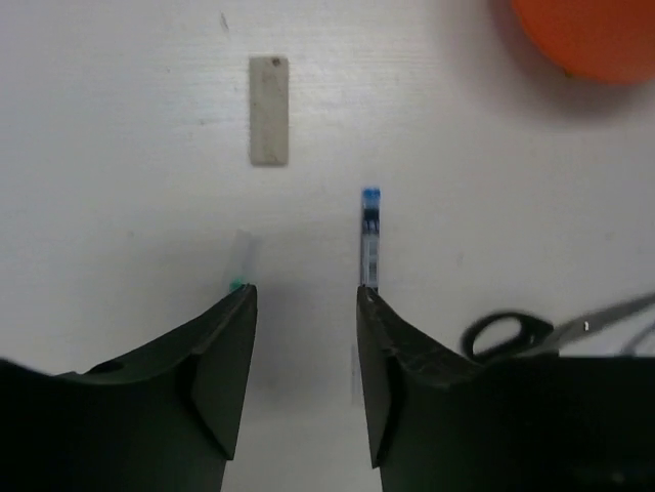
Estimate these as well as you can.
* **the scissors lateral offset from the gripper axis (inches; positive means right):** 6.0
* **the scissors approach depth from fingertips (inches):** 1.7
